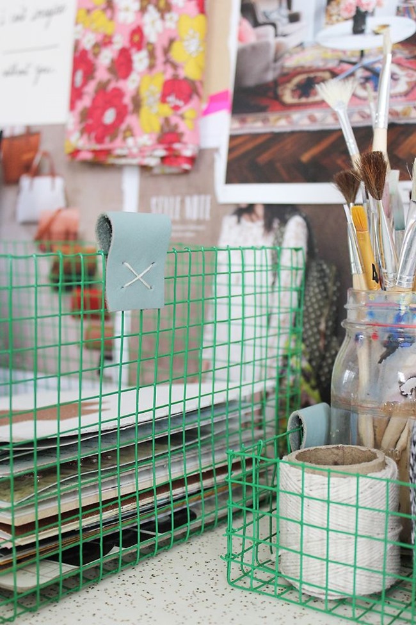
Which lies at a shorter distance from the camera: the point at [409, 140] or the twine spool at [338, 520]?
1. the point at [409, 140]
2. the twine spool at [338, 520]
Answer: 2
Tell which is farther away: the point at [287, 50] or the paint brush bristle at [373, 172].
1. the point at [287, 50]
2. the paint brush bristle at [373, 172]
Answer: 1
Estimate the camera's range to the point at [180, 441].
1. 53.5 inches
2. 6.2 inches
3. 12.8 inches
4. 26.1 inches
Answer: 4
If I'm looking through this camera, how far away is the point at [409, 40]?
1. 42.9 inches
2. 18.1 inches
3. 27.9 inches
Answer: 3
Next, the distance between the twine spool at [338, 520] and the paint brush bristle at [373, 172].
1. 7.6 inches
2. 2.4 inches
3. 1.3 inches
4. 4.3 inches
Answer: 1
